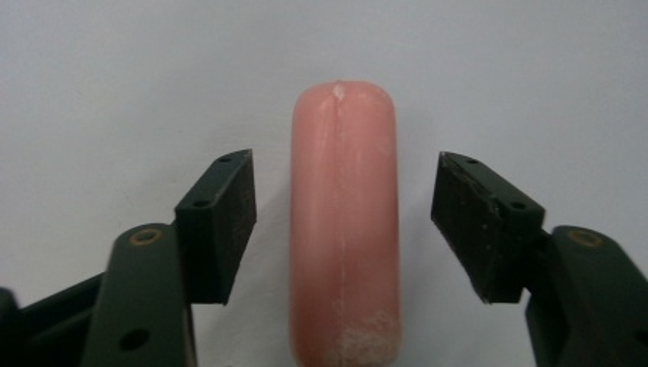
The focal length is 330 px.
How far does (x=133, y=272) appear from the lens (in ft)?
0.201

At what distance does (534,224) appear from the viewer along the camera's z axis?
2.81 inches

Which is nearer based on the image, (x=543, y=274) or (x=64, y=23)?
(x=543, y=274)

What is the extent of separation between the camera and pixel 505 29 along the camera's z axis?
0.505 feet

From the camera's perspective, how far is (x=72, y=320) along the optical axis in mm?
63

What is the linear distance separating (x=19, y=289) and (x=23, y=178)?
4.5 cm

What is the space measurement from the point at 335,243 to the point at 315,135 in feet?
0.099

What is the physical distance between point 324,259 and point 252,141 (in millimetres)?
74

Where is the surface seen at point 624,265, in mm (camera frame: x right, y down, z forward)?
(57, 15, 63)

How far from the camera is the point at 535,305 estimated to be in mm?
72

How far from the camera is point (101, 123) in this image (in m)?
0.141

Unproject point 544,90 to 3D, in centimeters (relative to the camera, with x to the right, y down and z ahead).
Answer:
(10.1, -4.3, 15.1)

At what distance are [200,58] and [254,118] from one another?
3.7 cm

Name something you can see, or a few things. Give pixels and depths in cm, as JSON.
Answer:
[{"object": "pink sausage", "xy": [344, 236], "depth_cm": 8.7}]

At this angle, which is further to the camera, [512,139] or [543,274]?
[512,139]

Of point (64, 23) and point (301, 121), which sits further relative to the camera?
point (64, 23)

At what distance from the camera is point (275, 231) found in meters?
0.138

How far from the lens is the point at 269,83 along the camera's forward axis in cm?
14.6
